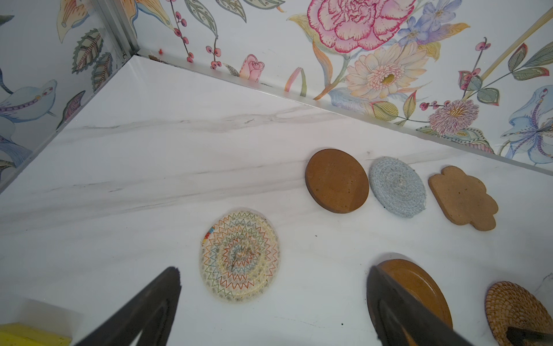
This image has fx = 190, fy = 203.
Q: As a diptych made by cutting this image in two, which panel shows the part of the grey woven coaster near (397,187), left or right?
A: right
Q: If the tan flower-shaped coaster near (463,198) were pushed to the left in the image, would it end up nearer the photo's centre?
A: yes
